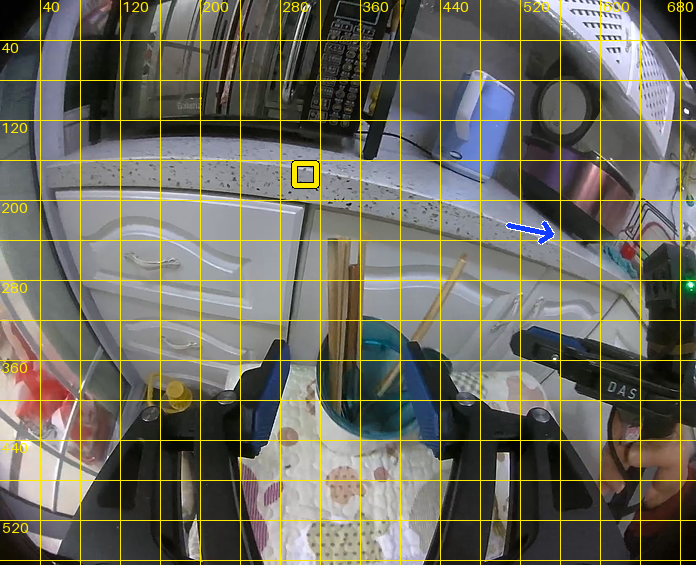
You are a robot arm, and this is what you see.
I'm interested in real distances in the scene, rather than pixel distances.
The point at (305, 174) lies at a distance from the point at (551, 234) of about 17.2 in.
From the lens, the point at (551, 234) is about 14.9 in away.
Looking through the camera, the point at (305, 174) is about 10.7 in away.
